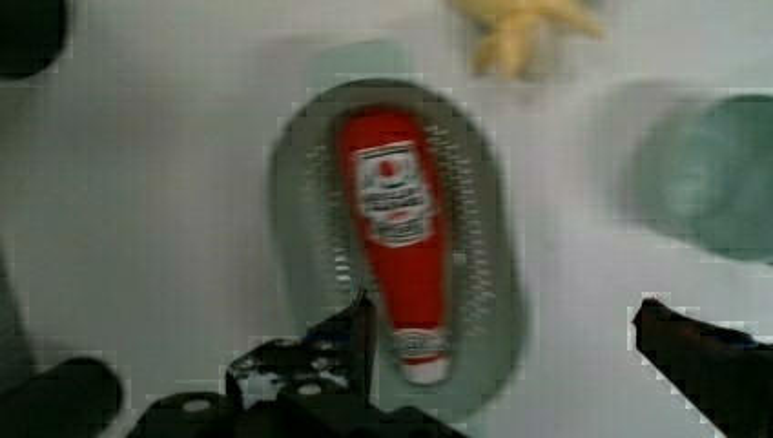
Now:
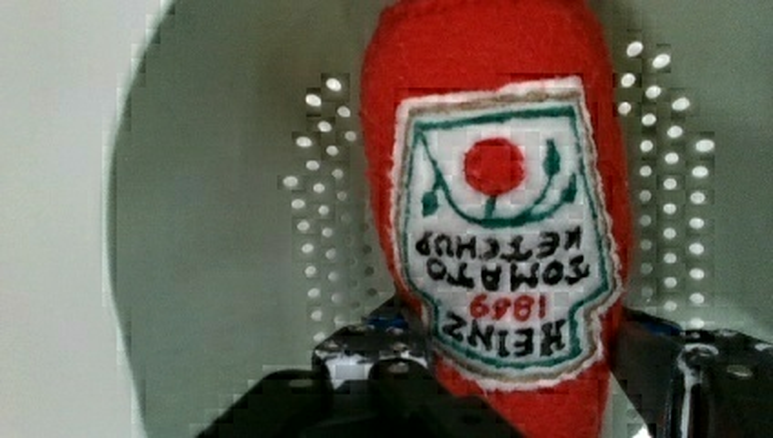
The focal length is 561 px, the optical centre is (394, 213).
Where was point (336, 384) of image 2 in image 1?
on the gripper
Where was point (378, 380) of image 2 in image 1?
on the gripper
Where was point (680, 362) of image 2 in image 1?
on the gripper
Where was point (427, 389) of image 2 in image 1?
on the gripper
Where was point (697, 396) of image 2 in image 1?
on the gripper
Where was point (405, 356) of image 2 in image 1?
on the gripper
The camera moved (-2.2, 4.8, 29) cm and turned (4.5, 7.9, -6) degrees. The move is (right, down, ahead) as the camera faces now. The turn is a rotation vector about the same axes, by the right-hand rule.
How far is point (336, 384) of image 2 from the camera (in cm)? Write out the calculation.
Same point in image 1: it moves with the camera, so can't triangulate
Depth by eye ~ 11.2 cm
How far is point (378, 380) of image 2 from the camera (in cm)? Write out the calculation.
Same point in image 1: it moves with the camera, so can't triangulate
Depth by eye ~ 10.7 cm
